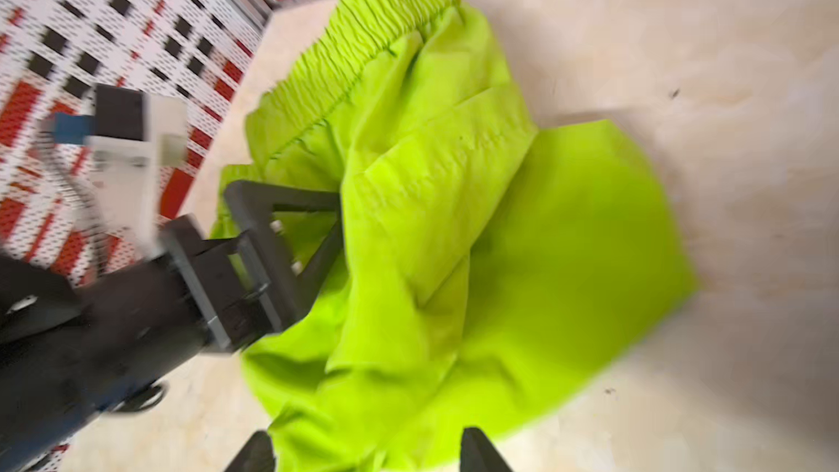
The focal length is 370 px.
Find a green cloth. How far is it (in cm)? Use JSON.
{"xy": [513, 268], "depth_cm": 20.2}
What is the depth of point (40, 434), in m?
0.150
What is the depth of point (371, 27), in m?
0.237
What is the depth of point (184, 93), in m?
0.535
